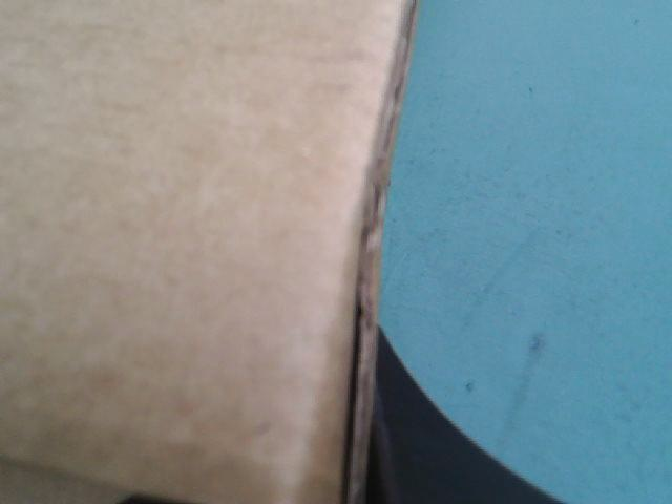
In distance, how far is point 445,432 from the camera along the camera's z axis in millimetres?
77

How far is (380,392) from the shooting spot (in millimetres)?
89

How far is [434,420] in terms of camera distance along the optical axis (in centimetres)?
8.0

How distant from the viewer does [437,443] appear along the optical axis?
0.074 meters

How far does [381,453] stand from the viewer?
71 millimetres

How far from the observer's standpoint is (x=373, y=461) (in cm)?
7.1

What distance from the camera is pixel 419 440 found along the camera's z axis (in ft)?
0.245
